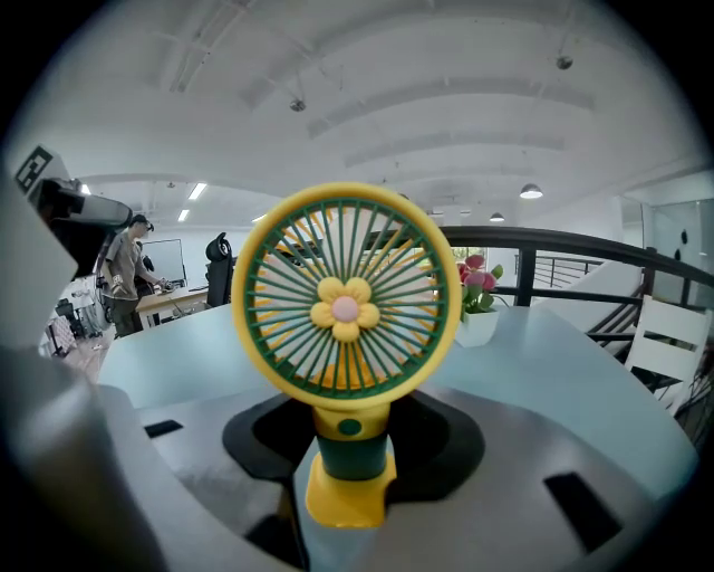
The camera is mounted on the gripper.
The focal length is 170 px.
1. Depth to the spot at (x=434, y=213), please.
209.0 inches.
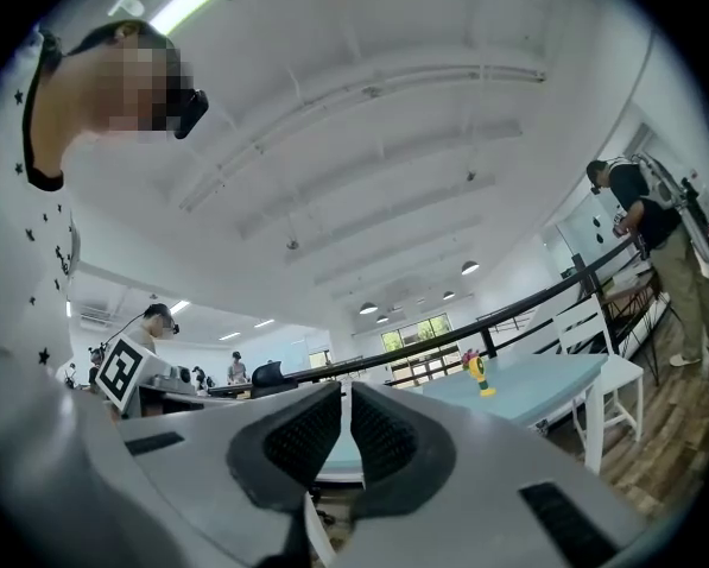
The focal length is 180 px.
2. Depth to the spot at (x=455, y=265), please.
235.6 inches.
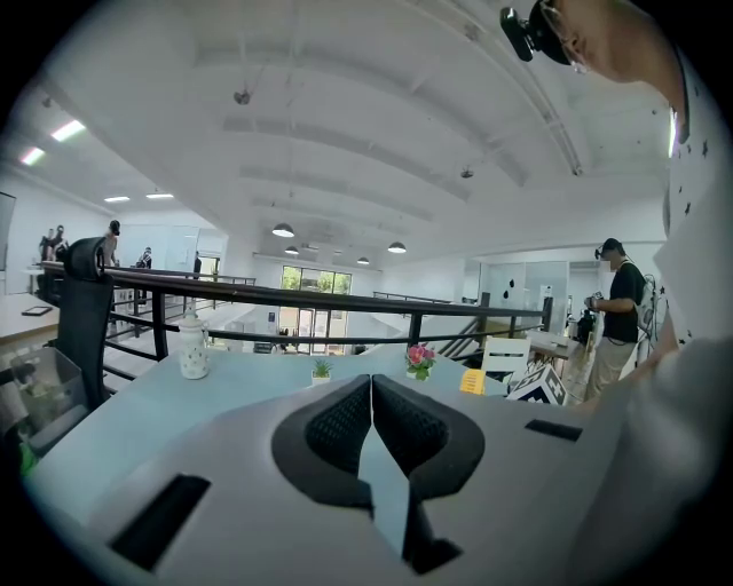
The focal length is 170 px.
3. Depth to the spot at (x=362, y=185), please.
154.7 inches.
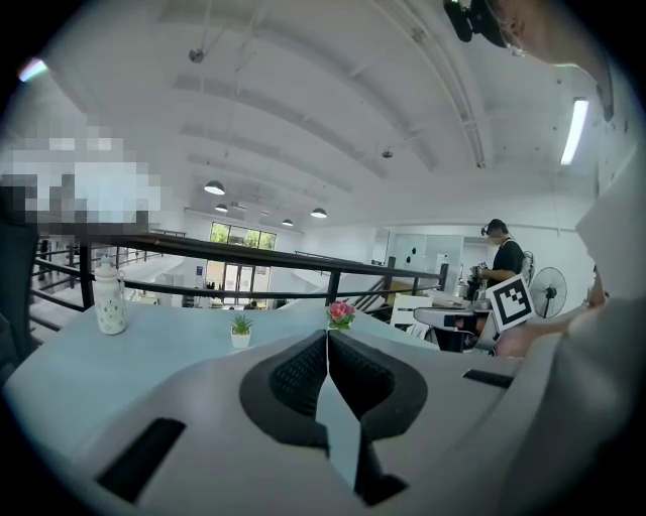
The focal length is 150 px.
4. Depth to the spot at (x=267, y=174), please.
177.7 inches.
